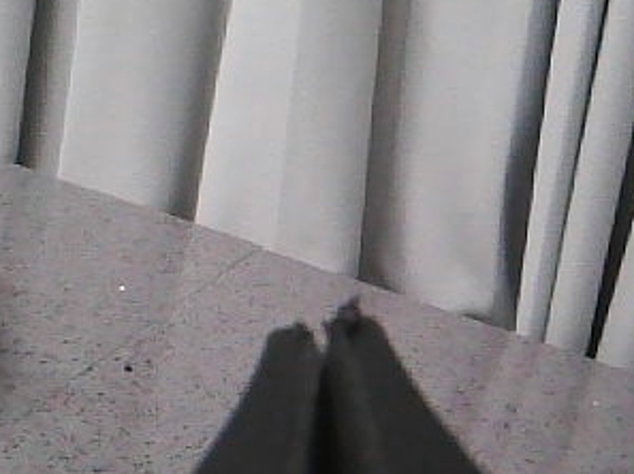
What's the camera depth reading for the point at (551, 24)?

roughly 66.4 cm

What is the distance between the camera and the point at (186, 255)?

roughly 71.9 cm

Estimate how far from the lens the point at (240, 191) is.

roughly 75.8 cm

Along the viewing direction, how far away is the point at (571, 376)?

roughly 67.4 cm

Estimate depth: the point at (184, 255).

roughly 71.8 cm

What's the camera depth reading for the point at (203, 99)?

roughly 77.2 cm

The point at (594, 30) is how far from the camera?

roughly 66.1 cm

